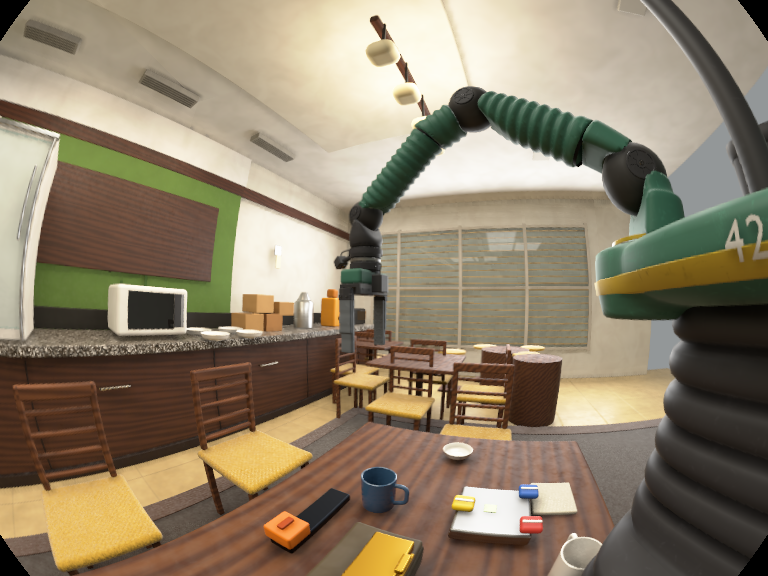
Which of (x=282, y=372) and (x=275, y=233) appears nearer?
(x=282, y=372)

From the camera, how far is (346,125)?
8.681ft

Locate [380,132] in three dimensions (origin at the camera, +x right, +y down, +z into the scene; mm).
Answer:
(-40, -1769, 2788)

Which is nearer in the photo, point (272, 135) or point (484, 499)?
point (484, 499)

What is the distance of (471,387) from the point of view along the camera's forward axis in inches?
98.46

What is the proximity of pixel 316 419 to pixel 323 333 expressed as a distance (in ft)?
3.573

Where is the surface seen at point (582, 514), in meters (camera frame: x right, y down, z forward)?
(0.477, 0.544, 0.373)

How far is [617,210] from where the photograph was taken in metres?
3.668

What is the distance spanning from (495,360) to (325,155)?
135.29 inches

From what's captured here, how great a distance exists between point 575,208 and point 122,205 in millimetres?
6471

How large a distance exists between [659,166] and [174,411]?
265.4 centimetres

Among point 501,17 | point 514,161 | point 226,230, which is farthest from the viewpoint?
point 514,161

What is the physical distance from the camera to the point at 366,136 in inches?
113.14

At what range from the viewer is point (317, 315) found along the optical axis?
4.552 meters

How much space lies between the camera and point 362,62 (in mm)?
1714

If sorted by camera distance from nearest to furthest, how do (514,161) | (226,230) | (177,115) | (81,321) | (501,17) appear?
(501,17) < (81,321) < (177,115) < (226,230) < (514,161)

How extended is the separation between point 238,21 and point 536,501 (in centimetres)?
289.3

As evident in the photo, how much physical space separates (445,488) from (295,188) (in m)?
4.621

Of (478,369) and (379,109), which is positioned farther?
(379,109)

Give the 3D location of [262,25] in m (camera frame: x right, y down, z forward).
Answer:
(-0.877, -1.894, 1.192)

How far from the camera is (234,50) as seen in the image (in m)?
1.371

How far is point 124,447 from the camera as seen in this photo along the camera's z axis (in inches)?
42.46

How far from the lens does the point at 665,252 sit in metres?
0.139
